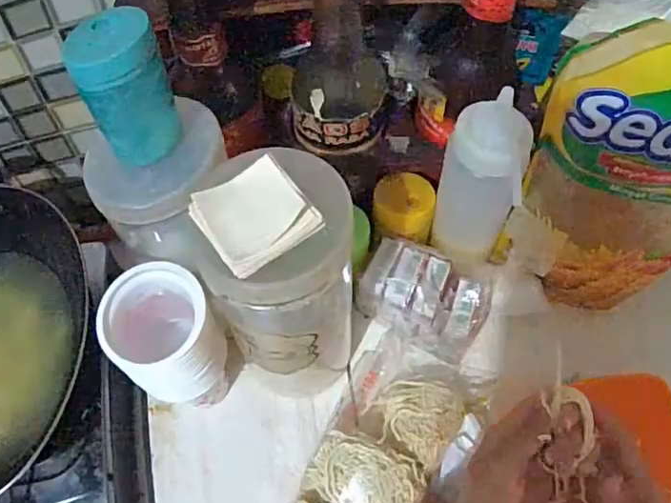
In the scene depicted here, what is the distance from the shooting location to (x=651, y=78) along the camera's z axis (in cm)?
30.1

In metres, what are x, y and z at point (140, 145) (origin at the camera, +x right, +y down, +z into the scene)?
(-0.116, -0.066, 0.333)

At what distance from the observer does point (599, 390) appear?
0.40 metres

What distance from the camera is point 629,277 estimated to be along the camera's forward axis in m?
0.44

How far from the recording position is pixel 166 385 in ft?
1.18

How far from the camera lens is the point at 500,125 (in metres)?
0.36

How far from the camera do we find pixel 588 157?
14.22 inches

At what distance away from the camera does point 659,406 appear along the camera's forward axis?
39.4 centimetres

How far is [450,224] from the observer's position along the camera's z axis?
457 millimetres

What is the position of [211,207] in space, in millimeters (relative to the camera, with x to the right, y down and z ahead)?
(-62, -23, 293)

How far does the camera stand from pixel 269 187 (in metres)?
0.30
